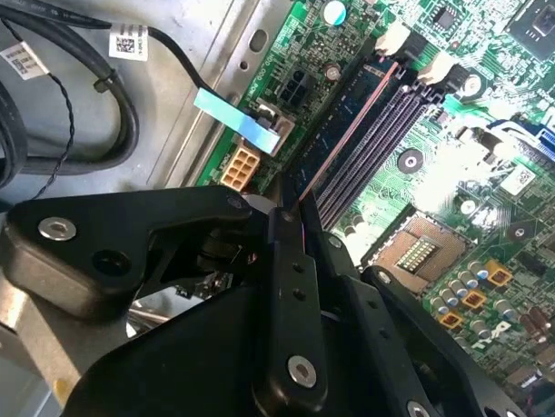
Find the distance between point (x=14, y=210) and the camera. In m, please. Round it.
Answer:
That's 0.07 m.
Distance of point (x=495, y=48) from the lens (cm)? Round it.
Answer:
I'd estimate 14 cm.
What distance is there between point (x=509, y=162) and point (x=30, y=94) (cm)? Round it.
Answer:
Roughly 22 cm in a straight line.
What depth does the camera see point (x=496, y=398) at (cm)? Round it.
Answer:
8 cm, roughly.
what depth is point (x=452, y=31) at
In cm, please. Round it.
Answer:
I'd say 14 cm.
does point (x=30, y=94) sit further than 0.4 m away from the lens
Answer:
No
